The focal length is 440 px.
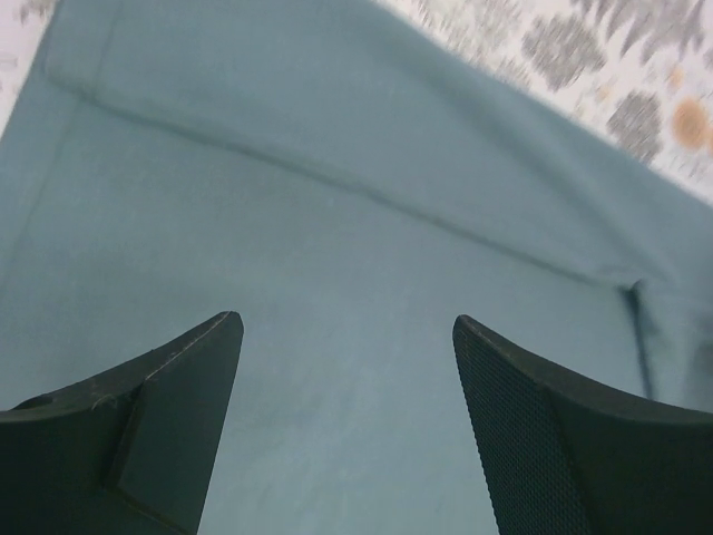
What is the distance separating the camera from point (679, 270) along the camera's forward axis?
36.2 centimetres

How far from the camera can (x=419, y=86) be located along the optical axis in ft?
0.925

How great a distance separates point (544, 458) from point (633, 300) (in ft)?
1.087

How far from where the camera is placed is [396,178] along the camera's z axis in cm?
28.0

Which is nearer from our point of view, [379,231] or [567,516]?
[567,516]

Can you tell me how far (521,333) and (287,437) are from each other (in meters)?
0.179

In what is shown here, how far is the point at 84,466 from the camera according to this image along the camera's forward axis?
6.4 centimetres

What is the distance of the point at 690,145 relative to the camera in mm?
360

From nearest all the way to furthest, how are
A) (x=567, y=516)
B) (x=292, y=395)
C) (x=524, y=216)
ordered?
(x=567, y=516) → (x=292, y=395) → (x=524, y=216)

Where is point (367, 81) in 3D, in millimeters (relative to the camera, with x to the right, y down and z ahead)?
(12, -118, 271)

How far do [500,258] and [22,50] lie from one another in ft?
0.990

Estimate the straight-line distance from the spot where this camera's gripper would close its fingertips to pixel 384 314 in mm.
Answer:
135

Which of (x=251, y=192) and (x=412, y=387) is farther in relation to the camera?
(x=412, y=387)

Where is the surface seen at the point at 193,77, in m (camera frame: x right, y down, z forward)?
(-0.086, -0.107, 0.240)

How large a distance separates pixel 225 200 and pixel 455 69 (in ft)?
0.572

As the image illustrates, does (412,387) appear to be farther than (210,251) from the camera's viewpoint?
Yes

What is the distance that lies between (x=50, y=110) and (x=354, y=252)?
0.179m

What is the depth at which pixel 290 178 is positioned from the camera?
25.9 cm

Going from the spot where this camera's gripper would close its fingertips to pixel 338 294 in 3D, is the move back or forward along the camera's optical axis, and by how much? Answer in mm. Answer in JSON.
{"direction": "forward", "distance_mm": 122}

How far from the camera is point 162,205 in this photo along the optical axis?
23.8cm

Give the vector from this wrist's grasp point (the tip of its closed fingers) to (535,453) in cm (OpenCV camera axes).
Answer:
(3.7, 1.7, -6.7)

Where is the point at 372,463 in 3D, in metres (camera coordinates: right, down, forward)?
(0.016, 0.124, 0.283)

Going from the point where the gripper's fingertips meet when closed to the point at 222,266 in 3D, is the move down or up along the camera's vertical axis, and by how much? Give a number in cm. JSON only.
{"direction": "up", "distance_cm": 2.1}

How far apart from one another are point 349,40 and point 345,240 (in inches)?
4.82

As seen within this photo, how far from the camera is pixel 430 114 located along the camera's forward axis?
285mm

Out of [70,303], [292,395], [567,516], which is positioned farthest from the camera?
[292,395]

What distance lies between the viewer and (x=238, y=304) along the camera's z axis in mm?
253
